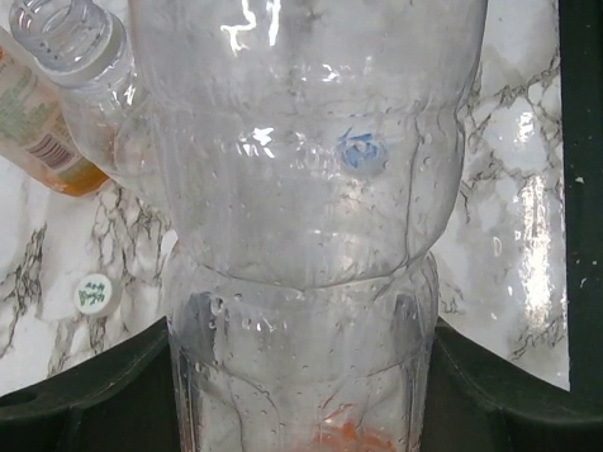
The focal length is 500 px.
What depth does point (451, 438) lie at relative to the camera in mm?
81

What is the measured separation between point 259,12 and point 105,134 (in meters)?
0.145

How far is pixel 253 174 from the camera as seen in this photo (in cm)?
7.1

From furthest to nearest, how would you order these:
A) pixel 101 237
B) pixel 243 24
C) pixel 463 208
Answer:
pixel 101 237, pixel 463 208, pixel 243 24

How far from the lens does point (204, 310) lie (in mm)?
80

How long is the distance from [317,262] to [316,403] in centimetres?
2.5

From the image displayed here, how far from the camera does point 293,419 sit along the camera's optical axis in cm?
8.3

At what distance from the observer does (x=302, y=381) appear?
0.080m

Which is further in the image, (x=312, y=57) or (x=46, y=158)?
(x=46, y=158)

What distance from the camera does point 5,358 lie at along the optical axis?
35.8 cm

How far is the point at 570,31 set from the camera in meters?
0.364

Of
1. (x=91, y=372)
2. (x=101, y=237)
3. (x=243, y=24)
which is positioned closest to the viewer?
(x=243, y=24)

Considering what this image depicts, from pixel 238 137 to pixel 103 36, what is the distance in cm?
12.8

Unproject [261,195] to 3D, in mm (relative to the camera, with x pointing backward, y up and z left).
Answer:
(-72, 4, 6)

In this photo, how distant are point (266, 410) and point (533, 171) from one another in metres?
0.299

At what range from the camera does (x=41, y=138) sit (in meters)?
0.324

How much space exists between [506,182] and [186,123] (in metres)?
0.297

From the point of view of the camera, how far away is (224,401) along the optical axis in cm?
8.5

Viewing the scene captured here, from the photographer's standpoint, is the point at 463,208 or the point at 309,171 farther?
the point at 463,208

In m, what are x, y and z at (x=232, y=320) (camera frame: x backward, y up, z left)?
(-0.078, -0.015, 0.011)

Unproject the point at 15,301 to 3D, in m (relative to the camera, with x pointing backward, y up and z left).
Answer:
(-0.373, -0.056, 0.211)

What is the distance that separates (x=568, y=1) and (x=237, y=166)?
15.94 inches
